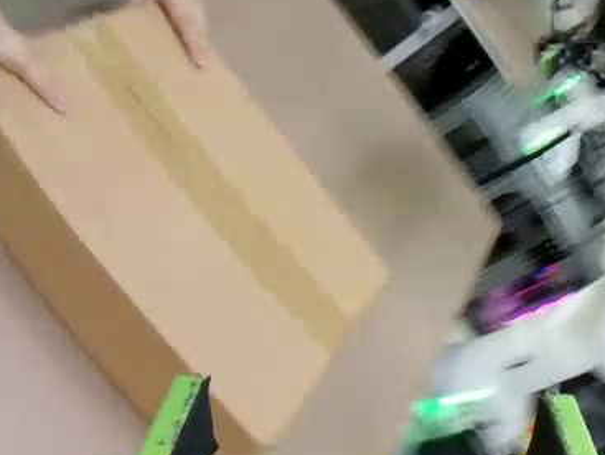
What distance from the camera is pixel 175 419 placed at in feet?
0.40

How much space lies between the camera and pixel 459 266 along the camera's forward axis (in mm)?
849

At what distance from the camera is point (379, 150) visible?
0.91m

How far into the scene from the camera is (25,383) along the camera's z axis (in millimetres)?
418

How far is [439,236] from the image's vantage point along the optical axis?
0.86 metres

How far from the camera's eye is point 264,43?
2.936 feet

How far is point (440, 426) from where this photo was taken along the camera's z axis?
2.058 ft

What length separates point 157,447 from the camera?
0.11 meters
